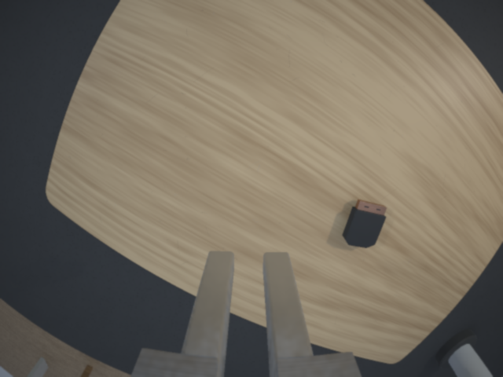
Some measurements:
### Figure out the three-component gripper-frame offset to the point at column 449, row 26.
right 21.2 cm, up 19.1 cm and forward 10.0 cm

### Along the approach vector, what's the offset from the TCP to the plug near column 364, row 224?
approximately 8.7 cm

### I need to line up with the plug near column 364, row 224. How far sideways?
right 10.8 cm

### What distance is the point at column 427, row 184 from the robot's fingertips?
approximately 20.9 cm

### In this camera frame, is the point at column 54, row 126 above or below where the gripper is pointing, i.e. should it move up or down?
up

